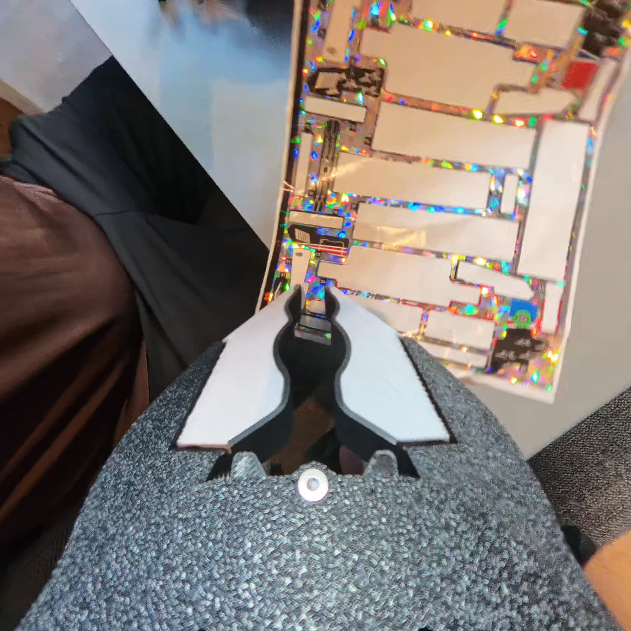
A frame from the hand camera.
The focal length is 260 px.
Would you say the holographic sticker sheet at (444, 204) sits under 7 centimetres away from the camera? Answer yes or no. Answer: no
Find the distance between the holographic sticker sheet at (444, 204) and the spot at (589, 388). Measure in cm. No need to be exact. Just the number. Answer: 11
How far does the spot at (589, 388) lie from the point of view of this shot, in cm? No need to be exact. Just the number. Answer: 13
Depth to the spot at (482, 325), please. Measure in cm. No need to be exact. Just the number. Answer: 13
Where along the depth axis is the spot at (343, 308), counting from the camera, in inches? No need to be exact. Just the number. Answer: 5
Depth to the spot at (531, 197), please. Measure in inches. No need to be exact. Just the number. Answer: 5
